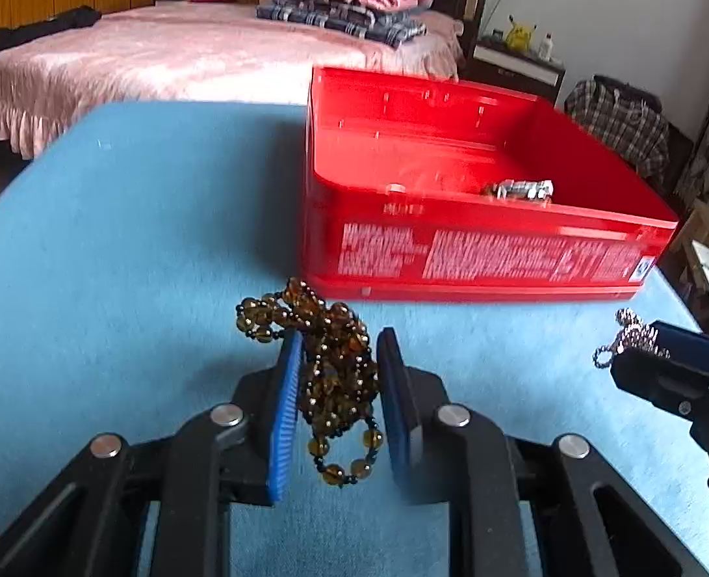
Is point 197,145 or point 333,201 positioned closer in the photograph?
point 333,201

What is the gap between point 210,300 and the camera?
19.7cm

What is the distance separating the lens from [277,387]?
8.6 cm

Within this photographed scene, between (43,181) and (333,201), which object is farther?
(43,181)

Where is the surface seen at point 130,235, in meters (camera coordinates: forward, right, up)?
(0.221, -0.140, 0.030)

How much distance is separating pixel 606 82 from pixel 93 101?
2.27m

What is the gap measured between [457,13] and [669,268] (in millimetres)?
1774

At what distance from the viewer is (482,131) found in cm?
38.2

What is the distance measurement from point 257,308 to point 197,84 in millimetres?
626

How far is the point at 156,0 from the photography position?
239.5cm

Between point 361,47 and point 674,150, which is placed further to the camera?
point 674,150

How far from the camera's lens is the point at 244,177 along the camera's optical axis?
0.946ft

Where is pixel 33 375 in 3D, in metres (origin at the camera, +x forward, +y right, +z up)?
(0.142, -0.151, -0.046)

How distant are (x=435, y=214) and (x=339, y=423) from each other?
0.11m

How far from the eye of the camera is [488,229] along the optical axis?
186 mm

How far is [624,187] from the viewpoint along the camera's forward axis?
25.7 centimetres

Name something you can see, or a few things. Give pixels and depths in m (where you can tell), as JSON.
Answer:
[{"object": "pink-covered bed", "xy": [207, 58], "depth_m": 0.712}, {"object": "amber bead necklace", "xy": [334, 376]}, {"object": "counter", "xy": [91, 273], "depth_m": 0.194}]

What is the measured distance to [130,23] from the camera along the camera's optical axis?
3.781 feet
